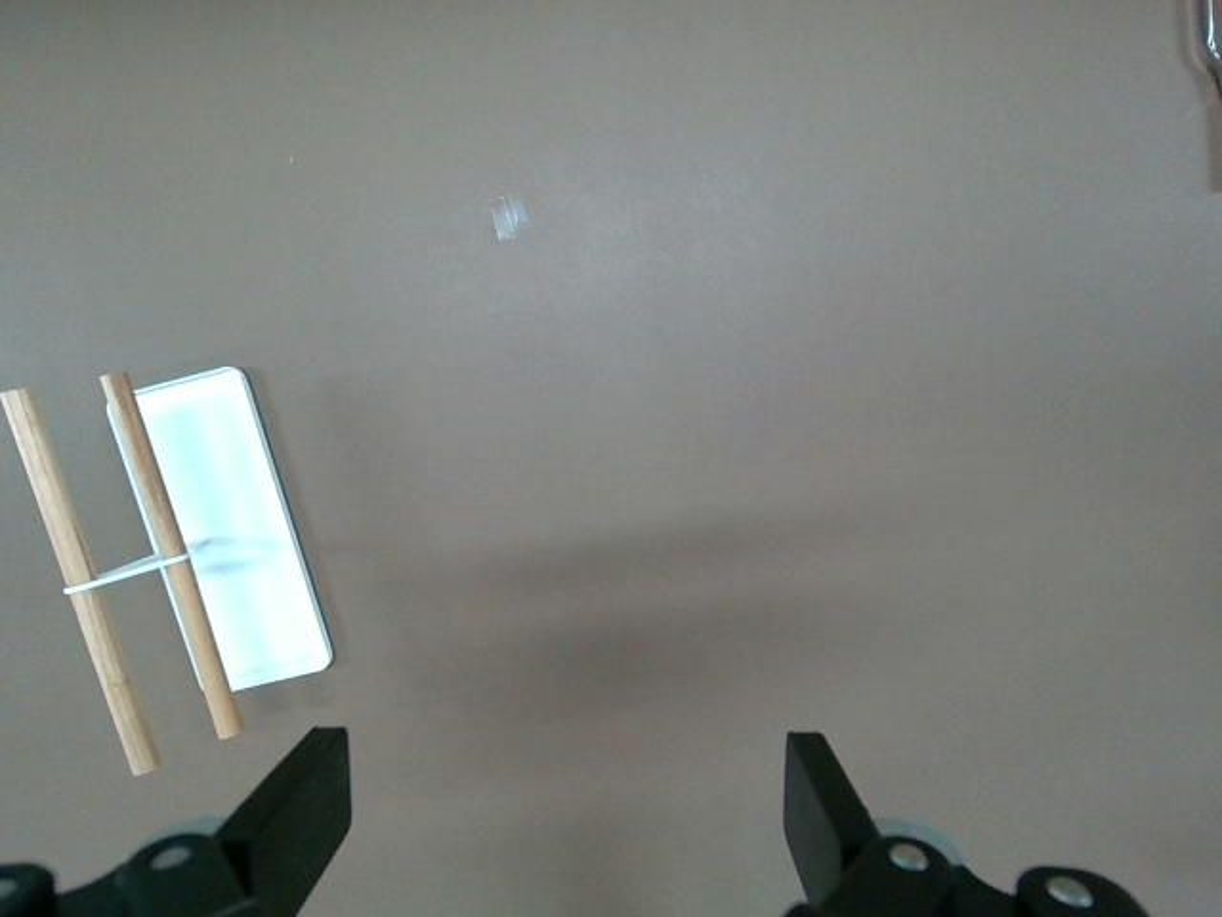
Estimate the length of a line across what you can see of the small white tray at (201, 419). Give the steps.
Physical size ≈ 24.4 cm
Edge pixels: (187, 376), (286, 677)
Apparent size = sqrt((286 - 187)^2 + (677 - 376)^2) = 317 px
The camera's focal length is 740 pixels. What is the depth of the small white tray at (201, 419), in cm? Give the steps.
Depth = focal length * physical size / apparent size = 740 * 24.4 / 317 = 57.0 cm
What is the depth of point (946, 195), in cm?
53.1
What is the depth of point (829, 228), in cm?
53.5
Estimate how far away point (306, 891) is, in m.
0.131
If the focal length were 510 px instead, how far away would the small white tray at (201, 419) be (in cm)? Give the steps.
Depth = focal length * physical size / apparent size = 510 * 24.4 / 317 = 39.3 cm
